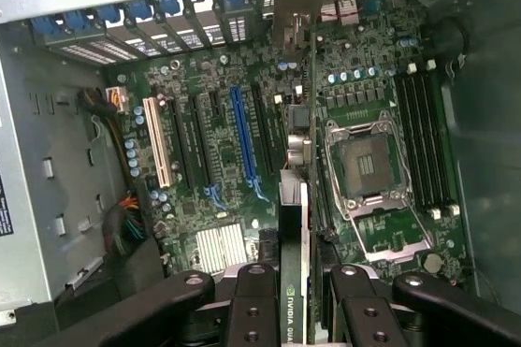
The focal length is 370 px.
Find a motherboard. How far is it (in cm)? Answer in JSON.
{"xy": [209, 117], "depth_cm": 36.3}
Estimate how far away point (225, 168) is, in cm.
36.5
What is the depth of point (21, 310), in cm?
21.5
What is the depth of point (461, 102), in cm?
35.1
